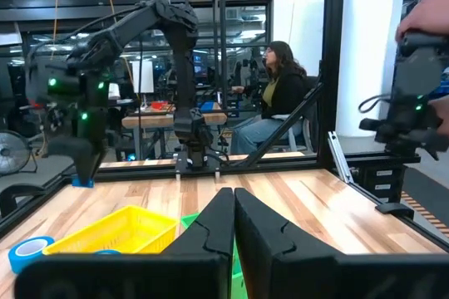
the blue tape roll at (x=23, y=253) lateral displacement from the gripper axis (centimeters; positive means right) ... -28.6
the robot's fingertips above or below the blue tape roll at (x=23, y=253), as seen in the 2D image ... above
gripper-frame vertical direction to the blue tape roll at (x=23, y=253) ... down
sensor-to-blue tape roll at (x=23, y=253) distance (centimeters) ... 39.4
